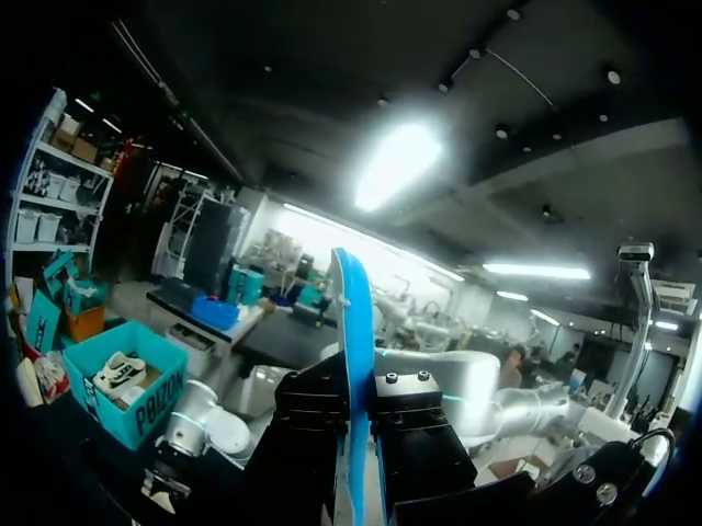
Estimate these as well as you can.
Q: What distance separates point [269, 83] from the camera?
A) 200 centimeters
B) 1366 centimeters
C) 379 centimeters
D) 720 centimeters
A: A
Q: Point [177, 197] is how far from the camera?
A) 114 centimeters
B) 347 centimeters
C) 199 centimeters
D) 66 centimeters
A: B
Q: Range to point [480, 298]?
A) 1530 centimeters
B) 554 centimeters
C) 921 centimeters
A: B
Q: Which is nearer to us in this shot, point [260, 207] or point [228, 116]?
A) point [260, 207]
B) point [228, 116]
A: B
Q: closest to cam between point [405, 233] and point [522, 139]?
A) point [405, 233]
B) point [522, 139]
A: B
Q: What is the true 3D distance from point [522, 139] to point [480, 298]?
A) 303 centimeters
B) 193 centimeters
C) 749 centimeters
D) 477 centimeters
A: D
